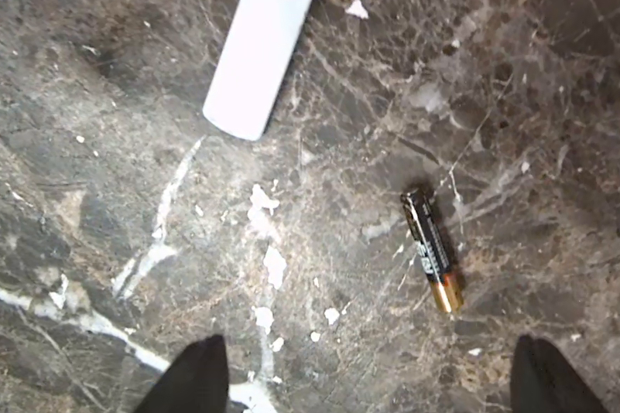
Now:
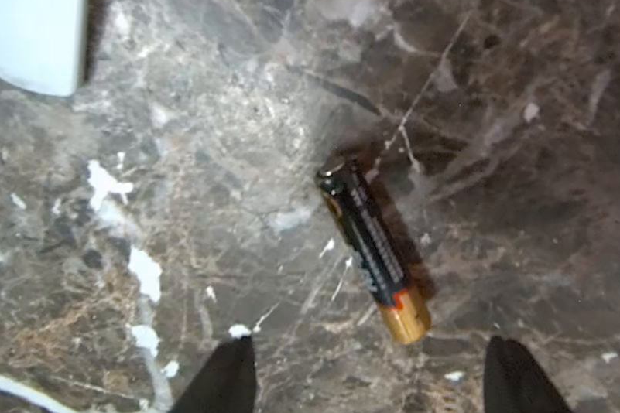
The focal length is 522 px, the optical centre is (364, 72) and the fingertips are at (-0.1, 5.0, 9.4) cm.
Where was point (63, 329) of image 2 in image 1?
[205, 309]
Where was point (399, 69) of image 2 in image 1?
[451, 137]
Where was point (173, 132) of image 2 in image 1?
[312, 168]
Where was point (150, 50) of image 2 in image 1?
[307, 117]
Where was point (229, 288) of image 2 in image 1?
[330, 279]
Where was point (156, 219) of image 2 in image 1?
[290, 226]
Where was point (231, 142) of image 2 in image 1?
[347, 176]
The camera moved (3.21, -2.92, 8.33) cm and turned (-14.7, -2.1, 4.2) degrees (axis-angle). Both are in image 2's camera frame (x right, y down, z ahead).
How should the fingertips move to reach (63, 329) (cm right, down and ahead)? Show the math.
Same point in image 1: (205, 309)
Lens distortion: small
Corrected for the turn = (205, 309) rotated by (14.7, 2.1, -4.2) degrees = (249, 169)
Shift in x = 249 - 63 = 186 px
Pixels from centre = 249 - 364 = -115 px
Depth = (focal length × move right - pixels from centre × move ahead) / shift = (522 × 3.21 - (-115) × 8.33) / 186 = (1675.62 - (-957.95)) / 186 = 2633.57 / 186 = 14.2 cm
Right of the camera ≈ -8.2 cm
Down from the camera ≈ 6.5 cm
Offset = (right, down, depth) - fingertips = (-8.2, 6.5, 14.2) - (-0.1, 5.0, 9.4) = (-8.1, 1.5, 4.8) cm
If I closed now, would that point be between the fingertips? no
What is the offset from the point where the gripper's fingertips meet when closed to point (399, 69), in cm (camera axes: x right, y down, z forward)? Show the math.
Same point in image 1: (451, 137)
Lens distortion: small, but non-square pixels can throw off triangulation
Estimated depth ≈ 11.0 cm
Right of the camera = (x - centre x) × depth / focal length = (399 - 364) × 11.0 / 522 = 0.7 cm
Down from the camera = (y - centre y) × depth / focal length = (69 - 72) × 11.0 / 522 = -0.1 cm
Offset = (right, down, depth) - fingertips = (0.7, -0.1, 11.0) - (-0.1, 5.0, 9.4) = (0.8, -5.1, 1.6) cm
If I closed now, would that point be between the fingertips? no
